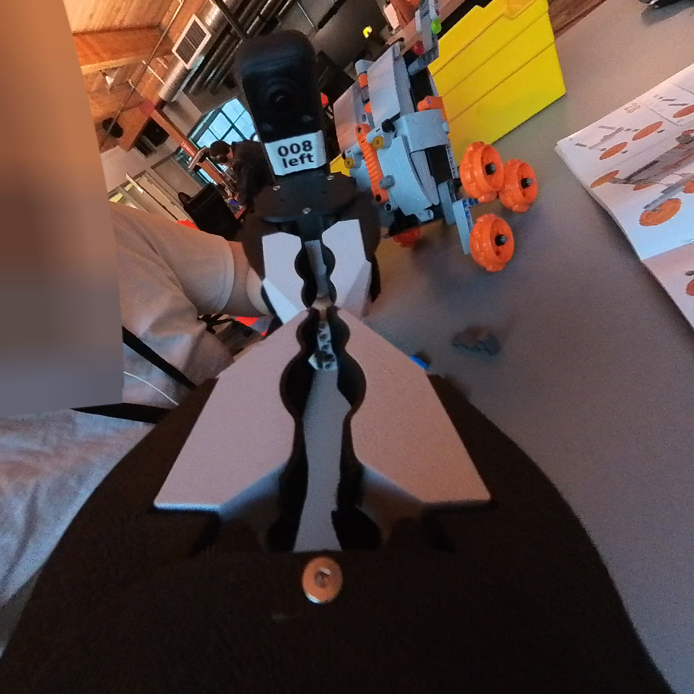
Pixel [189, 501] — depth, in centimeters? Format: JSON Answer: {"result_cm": 6.4}
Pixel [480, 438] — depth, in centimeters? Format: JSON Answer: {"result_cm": 8.0}
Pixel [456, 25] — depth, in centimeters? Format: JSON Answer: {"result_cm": 47.0}
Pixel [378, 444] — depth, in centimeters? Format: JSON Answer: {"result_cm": 7.7}
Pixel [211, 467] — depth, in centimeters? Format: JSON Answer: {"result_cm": 7.0}
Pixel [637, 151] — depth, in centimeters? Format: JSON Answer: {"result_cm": 23.6}
